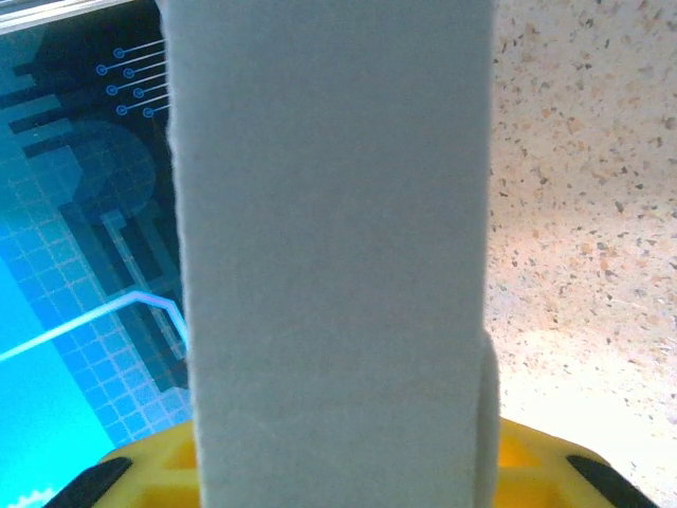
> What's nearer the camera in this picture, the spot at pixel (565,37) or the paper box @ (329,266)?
the paper box @ (329,266)
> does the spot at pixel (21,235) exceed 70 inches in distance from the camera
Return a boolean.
false
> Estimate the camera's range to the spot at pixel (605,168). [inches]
about 4.6 inches
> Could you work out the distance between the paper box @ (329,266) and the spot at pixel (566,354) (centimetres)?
about 15.1 centimetres
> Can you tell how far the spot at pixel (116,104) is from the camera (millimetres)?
about 729 millimetres
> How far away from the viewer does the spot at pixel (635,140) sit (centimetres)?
about 10.6 centimetres
